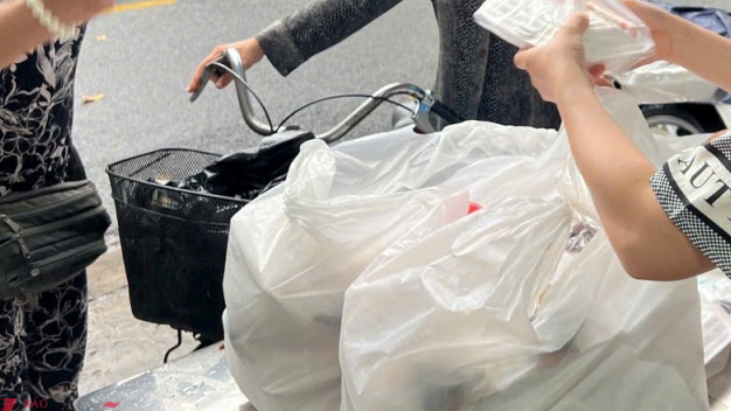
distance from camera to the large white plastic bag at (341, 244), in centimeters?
163 centimeters
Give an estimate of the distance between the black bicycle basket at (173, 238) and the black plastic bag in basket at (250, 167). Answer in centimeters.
16 centimeters
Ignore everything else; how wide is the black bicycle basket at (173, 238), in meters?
0.29 meters
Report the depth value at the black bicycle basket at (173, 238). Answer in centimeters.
192 centimeters
